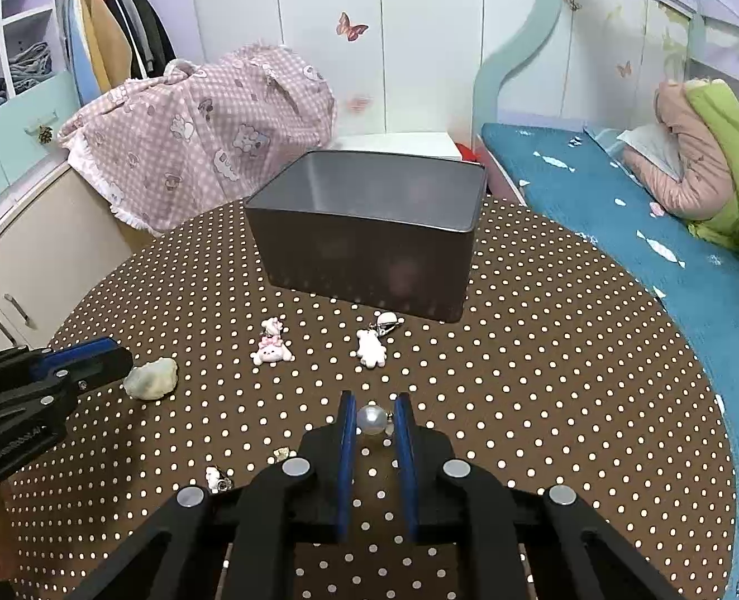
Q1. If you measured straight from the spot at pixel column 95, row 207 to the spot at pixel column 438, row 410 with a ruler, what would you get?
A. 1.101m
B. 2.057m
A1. A

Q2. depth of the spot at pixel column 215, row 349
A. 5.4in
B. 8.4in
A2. B

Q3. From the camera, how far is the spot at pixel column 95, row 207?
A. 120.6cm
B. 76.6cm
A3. B

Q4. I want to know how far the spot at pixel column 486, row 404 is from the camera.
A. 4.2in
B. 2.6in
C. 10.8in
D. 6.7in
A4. D

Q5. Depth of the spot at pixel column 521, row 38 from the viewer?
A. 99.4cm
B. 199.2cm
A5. A

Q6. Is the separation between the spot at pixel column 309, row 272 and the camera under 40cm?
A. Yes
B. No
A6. A

